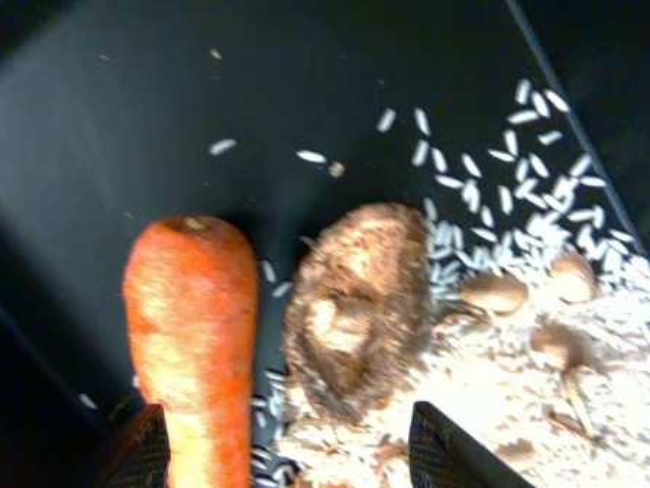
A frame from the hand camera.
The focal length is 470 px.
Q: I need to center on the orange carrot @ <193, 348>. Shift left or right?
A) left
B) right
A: A
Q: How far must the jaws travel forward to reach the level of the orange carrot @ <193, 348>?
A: 1.7 cm
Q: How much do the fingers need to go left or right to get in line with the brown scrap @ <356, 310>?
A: right 1.6 cm
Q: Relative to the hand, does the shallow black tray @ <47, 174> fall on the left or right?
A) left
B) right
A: A
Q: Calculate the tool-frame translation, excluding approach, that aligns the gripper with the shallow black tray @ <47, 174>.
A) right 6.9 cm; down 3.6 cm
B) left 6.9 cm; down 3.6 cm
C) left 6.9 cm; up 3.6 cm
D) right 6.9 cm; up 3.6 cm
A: C
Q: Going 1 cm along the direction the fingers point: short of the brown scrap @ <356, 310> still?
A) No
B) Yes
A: B
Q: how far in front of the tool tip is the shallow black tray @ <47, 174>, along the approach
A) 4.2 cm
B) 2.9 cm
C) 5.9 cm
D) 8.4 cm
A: C
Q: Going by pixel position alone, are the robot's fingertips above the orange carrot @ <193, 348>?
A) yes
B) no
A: B
